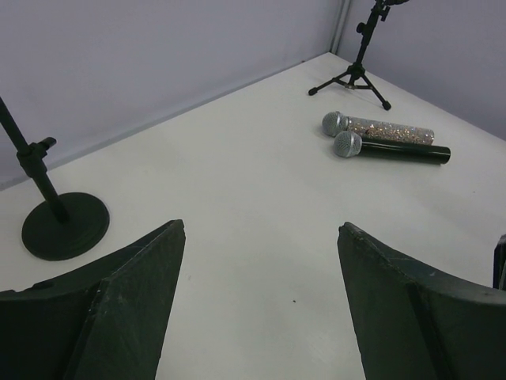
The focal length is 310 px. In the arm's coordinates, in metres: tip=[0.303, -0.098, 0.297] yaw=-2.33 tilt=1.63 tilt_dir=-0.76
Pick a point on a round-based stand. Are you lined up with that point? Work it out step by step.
Round-based stand: at (53, 241)
Going straight down, the gripper lands at: (247, 375)
Error right in the picture ≈ -0.273 m
Error up in the picture ≈ 0.149 m
Picture right, in the arm's axes = (cos(yaw), sin(yaw)) = (cos(-2.33), sin(-2.33)) = (-0.688, -0.725)
Picture up, in the arm's axes = (-sin(yaw), cos(yaw)) = (0.725, -0.688)
Move = error right × picture right + error up × picture up = -0.273 × (-0.688, -0.725) + 0.149 × (0.725, -0.688) = (0.296, 0.095) m
Target = tip + move = (0.303, -0.098) + (0.296, 0.095) = (0.599, -0.003) m
Distance to move = √(0.296² + 0.095²) = 0.311 m
Lined up (within 0.02 m)? 0.311 ≥ 0.02, so no
